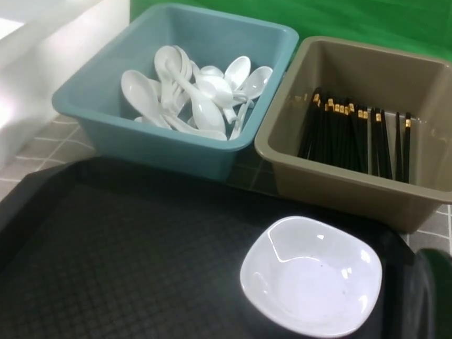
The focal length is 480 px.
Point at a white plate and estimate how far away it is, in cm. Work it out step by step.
Location: (312, 267)
Edges: (249, 251), (374, 305)
Size in pixels = √((374 - 249)² + (305 - 251)²) = 136 px
Physical size ≈ 12.9 cm
Distance from the camera = focal length · physical size / size in pixels = 480 · 12.9 / 136 = 45.5 cm
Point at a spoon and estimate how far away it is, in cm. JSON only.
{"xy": [237, 72], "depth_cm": 70.3}
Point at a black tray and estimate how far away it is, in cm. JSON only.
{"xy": [101, 256], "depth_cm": 47.7}
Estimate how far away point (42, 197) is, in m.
0.501
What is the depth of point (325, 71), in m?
0.710
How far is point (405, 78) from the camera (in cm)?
68.1
